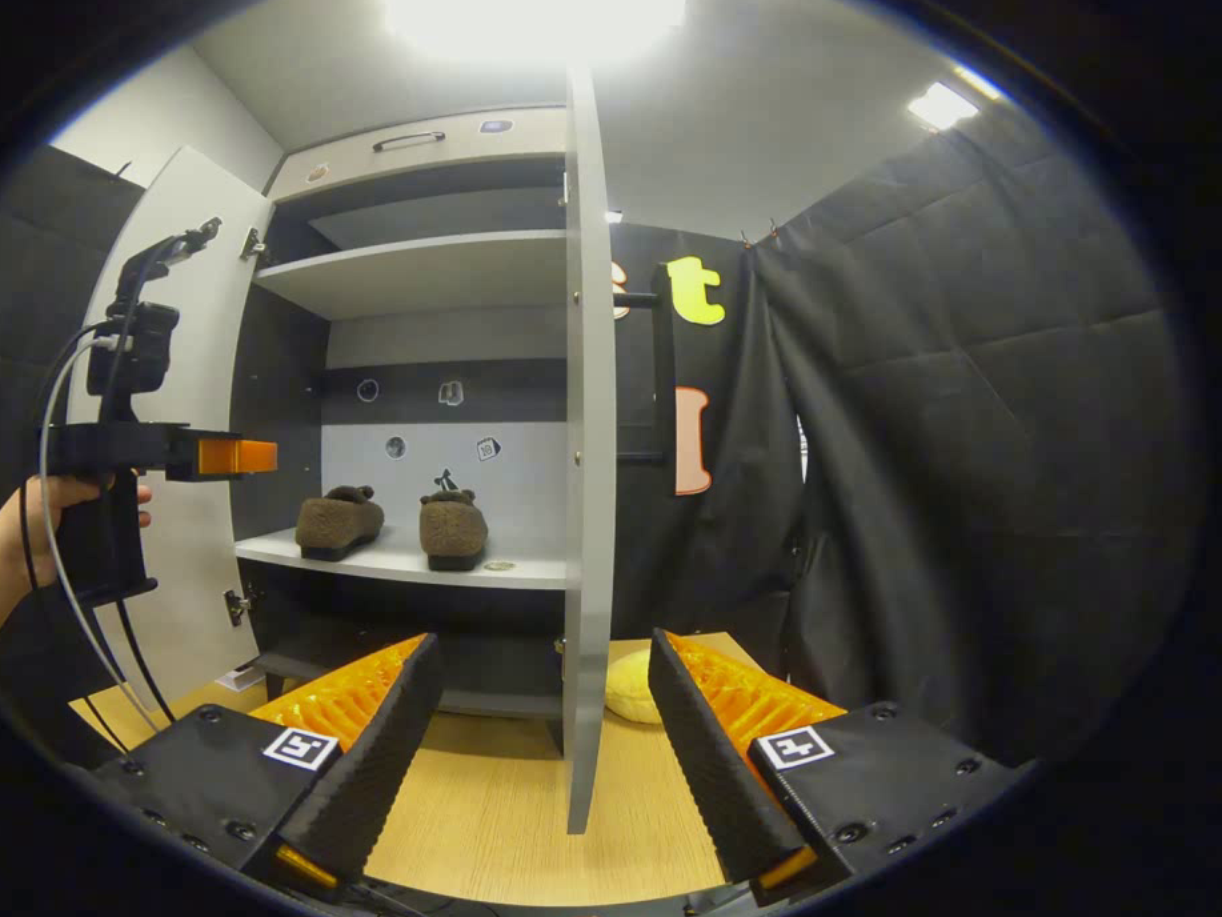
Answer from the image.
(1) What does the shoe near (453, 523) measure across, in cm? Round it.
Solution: 8 cm.
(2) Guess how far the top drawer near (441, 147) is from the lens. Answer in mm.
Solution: 457 mm.
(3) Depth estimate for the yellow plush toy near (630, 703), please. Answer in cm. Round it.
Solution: 53 cm.
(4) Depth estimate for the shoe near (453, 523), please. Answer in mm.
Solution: 473 mm.
